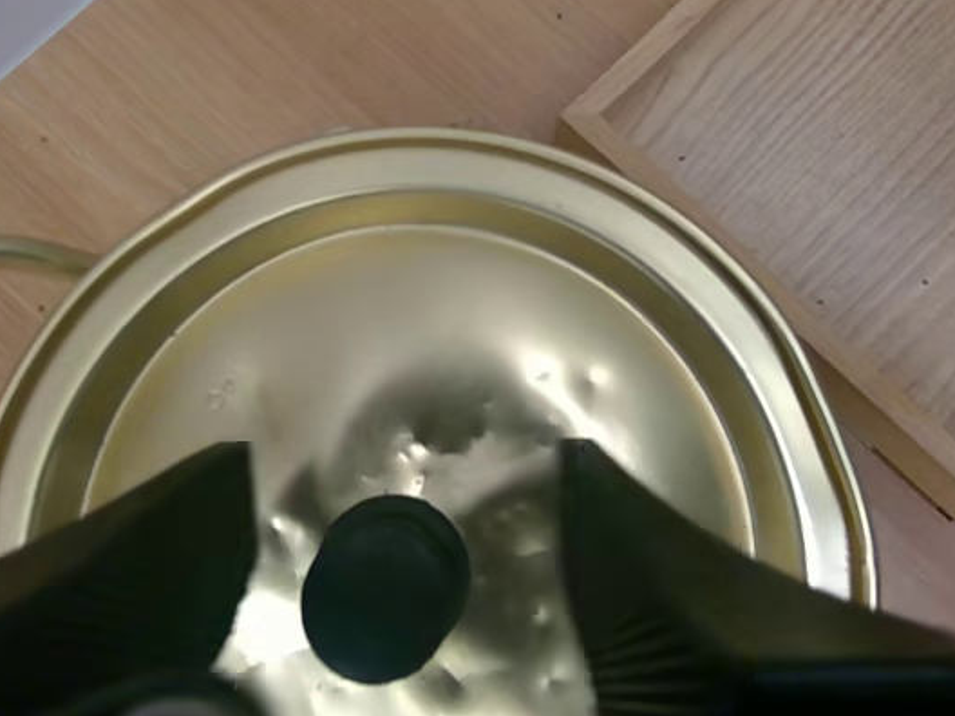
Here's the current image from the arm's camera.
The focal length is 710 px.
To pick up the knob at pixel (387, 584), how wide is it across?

around 24 millimetres

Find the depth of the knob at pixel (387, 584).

around 104 millimetres

